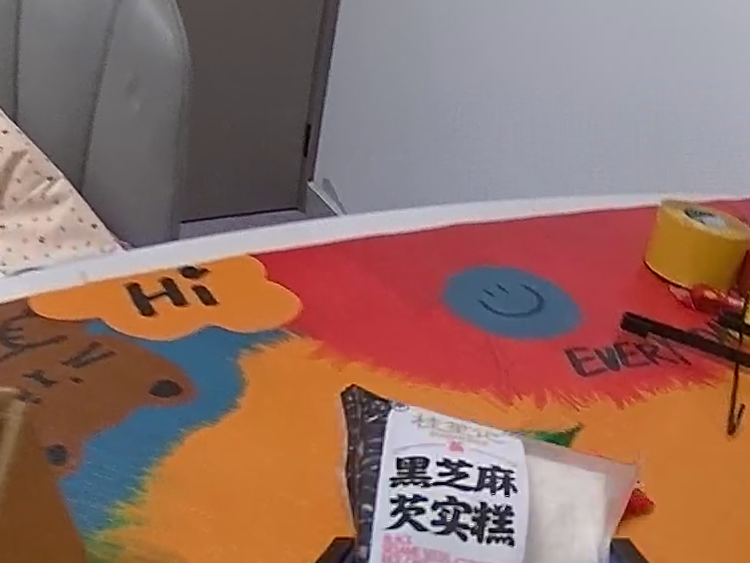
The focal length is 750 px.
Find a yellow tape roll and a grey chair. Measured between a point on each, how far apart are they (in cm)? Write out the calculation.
Yellow tape roll: at (698, 242), depth ≈ 55.6 cm
Grey chair: at (25, 82), depth ≈ 76.7 cm
Offset across the image ≈ 80.5 cm
Depth offset = 76.7 − 55.6 = 21.1 cm
Distance = √(offset across the image² + depth offset²) = √(80.5² + 21.1²) = 83.2 cm
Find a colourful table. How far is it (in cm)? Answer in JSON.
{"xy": [494, 331], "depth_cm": 46.1}
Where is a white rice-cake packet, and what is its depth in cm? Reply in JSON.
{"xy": [484, 531], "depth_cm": 13.9}
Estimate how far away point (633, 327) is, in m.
0.489
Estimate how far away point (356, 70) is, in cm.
177.8
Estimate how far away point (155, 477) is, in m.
0.307
